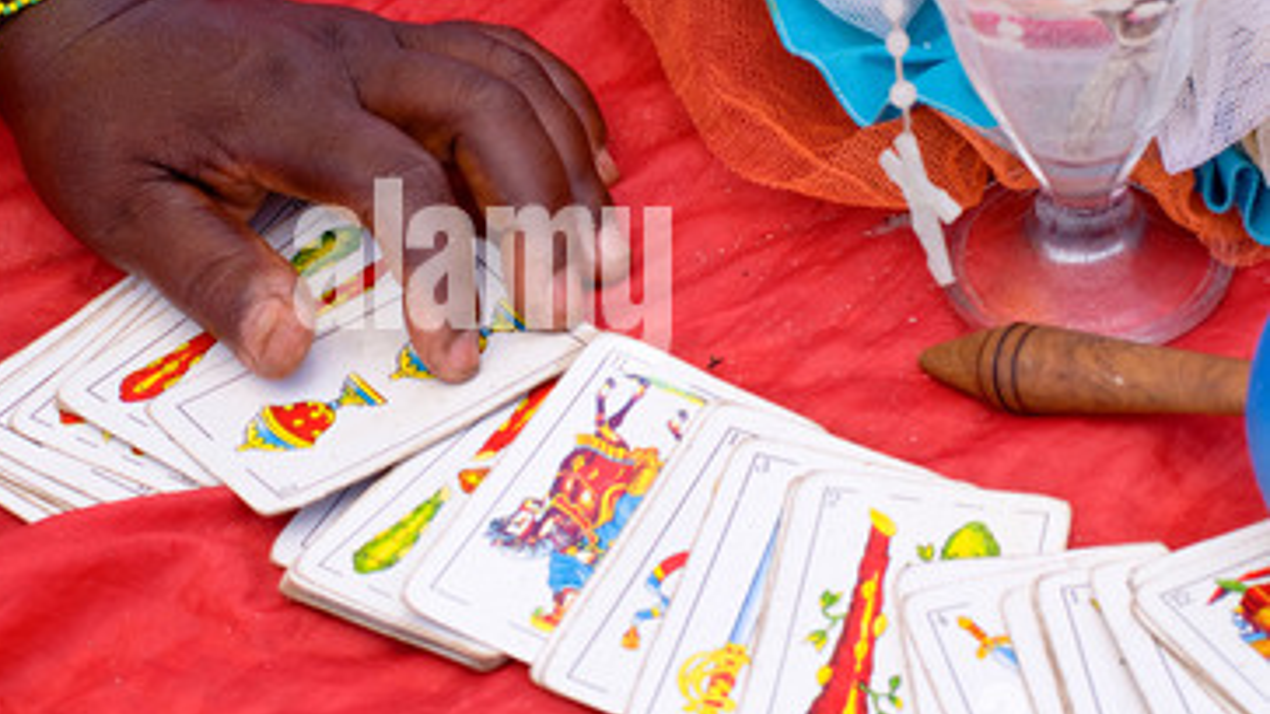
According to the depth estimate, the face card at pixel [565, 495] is 0.634 meters from the camera.
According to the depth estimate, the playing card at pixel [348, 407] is 0.662 meters from the camera.
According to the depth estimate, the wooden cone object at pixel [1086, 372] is 0.617 meters from the camera.
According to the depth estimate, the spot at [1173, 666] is 0.565 meters from the camera.
